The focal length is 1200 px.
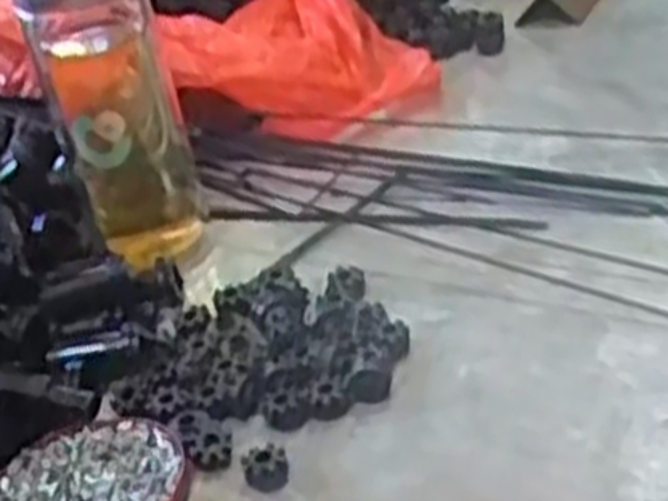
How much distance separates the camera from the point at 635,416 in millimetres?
489

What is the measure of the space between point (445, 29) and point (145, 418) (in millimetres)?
414

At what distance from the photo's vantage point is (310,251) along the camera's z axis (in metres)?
0.643

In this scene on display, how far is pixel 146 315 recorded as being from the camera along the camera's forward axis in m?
0.613

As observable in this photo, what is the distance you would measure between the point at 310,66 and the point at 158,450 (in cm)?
32.3

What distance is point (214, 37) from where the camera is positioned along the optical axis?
0.748 m

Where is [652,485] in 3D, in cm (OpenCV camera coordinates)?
(12.3, 9.1, 45.7)

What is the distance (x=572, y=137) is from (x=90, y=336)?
0.971 ft

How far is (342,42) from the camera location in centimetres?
79.1

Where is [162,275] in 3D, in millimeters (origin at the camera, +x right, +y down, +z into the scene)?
(-86, 12, 614)

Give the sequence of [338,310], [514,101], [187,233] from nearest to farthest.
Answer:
[338,310] → [187,233] → [514,101]

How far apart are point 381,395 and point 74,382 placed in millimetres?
140

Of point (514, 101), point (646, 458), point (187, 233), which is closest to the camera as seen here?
point (646, 458)

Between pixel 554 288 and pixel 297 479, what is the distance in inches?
6.28

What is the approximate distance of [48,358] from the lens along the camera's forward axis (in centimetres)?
56.5

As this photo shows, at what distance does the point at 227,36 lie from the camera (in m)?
0.752

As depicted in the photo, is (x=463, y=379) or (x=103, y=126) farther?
(x=103, y=126)

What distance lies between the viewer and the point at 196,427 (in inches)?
20.55

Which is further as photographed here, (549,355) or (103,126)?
(103,126)

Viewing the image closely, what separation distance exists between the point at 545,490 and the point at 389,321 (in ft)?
0.414

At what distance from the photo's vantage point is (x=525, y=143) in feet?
2.287

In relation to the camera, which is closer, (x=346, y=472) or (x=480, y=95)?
(x=346, y=472)

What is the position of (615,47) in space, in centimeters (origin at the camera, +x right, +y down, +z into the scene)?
(19.3, -13.9, 80.4)
